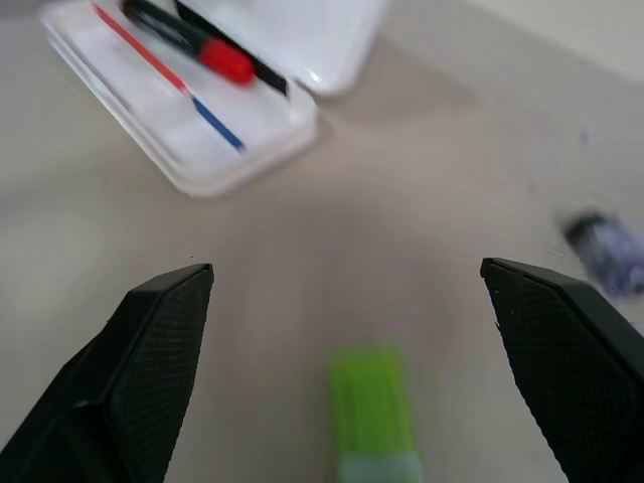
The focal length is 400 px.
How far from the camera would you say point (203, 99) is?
0.247m

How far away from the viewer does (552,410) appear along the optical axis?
72mm

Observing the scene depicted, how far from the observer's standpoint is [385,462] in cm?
12.1

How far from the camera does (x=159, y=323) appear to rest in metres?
0.069

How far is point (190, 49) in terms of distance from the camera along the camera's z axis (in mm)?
258

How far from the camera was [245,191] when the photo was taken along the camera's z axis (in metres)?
0.205

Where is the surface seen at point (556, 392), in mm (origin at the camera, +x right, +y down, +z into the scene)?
(43, 27, 71)

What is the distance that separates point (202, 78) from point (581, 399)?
0.864 ft

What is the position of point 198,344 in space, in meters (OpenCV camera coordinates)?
(-0.027, 0.023, 0.091)

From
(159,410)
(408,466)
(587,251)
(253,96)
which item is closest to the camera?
(159,410)

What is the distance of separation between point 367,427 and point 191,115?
0.643 feet

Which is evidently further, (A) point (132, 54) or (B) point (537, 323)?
(A) point (132, 54)

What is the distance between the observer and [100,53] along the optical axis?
269mm

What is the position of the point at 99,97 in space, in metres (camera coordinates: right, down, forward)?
(-0.136, -0.091, 0.248)

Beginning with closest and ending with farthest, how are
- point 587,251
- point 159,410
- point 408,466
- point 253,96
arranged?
point 159,410 < point 408,466 < point 587,251 < point 253,96

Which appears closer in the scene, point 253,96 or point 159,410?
point 159,410

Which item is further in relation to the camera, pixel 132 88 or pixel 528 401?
pixel 132 88

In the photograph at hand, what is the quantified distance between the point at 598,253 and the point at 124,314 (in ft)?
0.652

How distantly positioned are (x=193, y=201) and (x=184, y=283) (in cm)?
12.7

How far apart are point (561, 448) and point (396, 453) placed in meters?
0.062

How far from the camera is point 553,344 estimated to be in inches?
2.84

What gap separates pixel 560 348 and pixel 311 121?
19.0cm

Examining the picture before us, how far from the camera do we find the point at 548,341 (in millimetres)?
74
